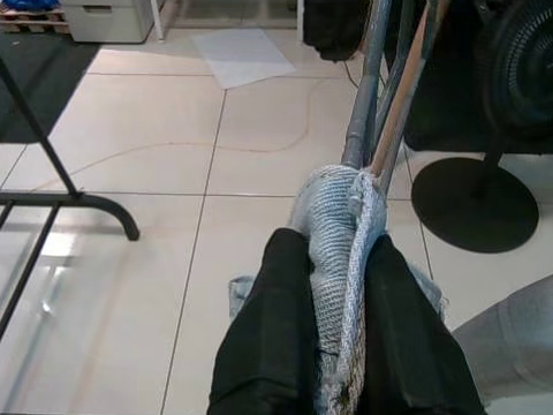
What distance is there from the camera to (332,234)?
81mm

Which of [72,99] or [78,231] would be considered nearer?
[78,231]

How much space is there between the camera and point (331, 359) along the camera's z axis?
0.069 meters

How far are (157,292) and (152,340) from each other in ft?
0.351

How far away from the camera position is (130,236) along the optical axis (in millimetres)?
1087

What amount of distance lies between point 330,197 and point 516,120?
0.982m

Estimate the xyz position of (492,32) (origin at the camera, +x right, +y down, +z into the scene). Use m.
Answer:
(0.404, -0.327, 0.843)

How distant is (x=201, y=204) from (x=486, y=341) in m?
0.830

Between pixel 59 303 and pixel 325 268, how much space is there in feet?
3.439

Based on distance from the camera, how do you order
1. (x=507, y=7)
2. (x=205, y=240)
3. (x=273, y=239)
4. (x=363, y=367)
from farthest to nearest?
(x=205, y=240), (x=507, y=7), (x=273, y=239), (x=363, y=367)

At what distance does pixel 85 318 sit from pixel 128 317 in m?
0.087

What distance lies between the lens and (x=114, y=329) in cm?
96.1

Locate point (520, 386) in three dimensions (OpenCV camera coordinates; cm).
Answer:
(23.8, 17.5, 45.4)

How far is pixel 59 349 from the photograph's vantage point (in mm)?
936

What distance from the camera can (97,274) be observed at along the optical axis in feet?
3.412

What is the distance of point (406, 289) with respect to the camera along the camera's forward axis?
71mm

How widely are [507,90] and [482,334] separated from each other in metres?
0.588

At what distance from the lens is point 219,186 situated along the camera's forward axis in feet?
4.031

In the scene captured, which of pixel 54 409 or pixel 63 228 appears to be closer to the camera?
pixel 54 409

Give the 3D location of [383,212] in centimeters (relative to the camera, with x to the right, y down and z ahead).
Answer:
(1.9, 0.1, 8.5)

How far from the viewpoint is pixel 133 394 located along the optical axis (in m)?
0.882

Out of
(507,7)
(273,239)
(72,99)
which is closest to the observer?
(273,239)

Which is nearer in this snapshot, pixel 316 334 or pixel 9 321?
pixel 316 334
